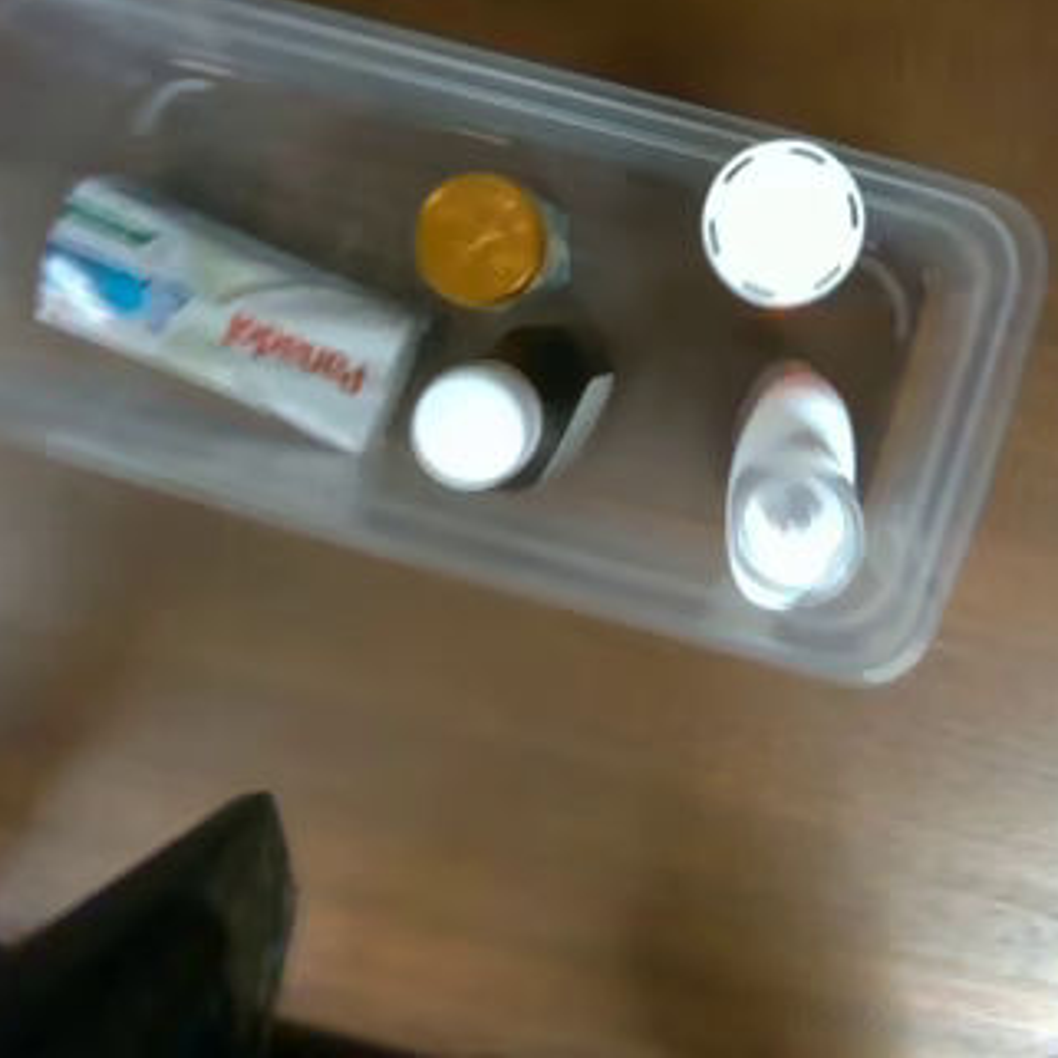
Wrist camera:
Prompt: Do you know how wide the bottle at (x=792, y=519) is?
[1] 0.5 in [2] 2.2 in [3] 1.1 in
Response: 3

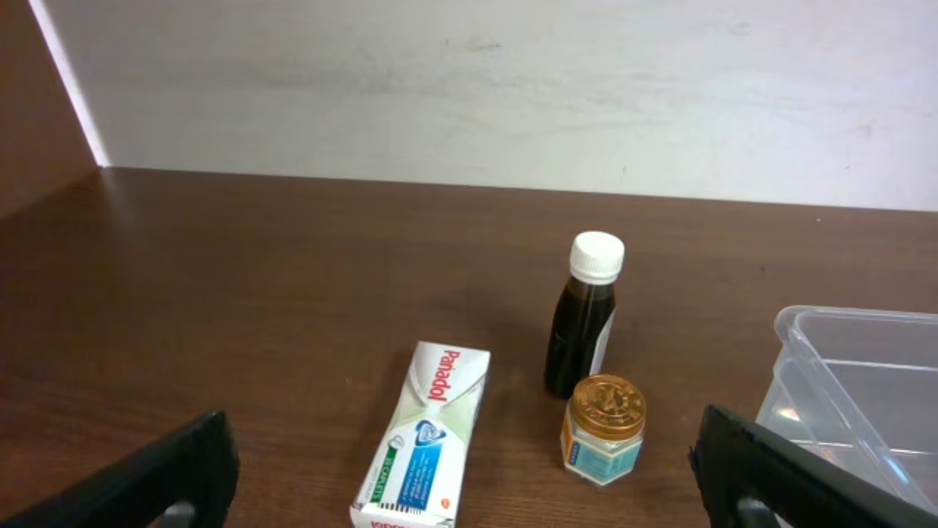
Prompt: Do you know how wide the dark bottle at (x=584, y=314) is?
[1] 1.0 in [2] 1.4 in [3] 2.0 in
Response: 2

